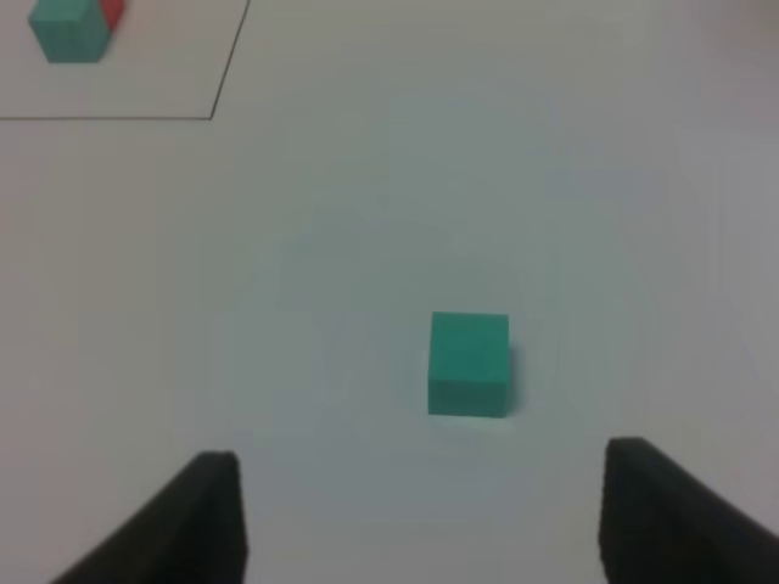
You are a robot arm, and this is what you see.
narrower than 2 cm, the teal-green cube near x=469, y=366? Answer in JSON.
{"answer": false}

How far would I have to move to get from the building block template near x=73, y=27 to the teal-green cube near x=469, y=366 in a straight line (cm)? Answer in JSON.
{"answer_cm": 41.0}

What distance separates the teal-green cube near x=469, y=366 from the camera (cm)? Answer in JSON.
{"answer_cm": 36.8}

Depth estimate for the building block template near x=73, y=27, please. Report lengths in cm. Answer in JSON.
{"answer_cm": 56.0}

